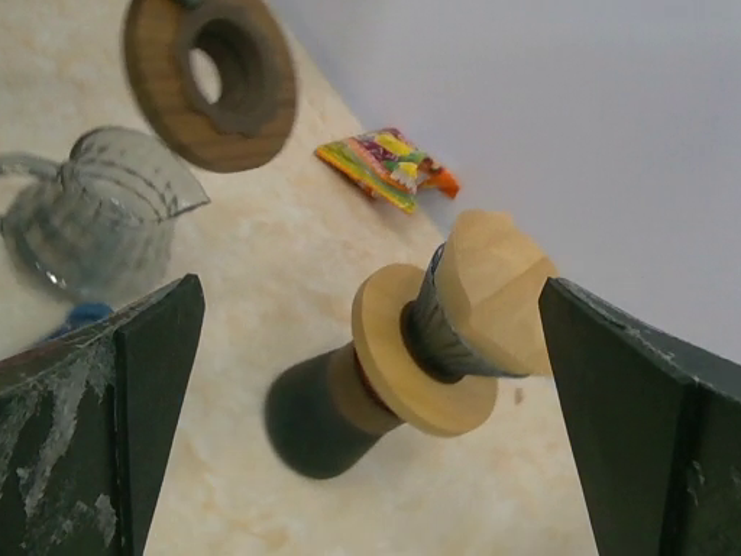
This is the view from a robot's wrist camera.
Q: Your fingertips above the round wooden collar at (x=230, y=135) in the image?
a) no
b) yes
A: a) no
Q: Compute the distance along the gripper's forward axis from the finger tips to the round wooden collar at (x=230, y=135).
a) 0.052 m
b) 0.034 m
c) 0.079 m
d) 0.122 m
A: d) 0.122 m
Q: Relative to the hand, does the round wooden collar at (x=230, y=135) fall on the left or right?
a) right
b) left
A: b) left
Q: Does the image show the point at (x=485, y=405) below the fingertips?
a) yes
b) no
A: a) yes
